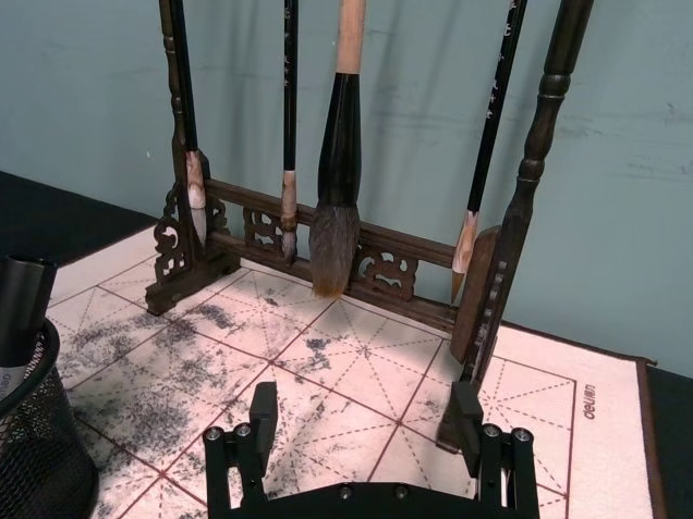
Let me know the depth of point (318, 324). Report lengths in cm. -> ~35.4 cm
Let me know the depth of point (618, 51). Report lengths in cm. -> ~27.7 cm
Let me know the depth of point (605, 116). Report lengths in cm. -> ~29.4 cm
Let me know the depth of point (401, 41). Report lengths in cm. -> ~33.2 cm
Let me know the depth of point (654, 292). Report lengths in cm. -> ~32.3 cm
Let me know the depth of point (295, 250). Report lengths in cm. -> ~31.6 cm
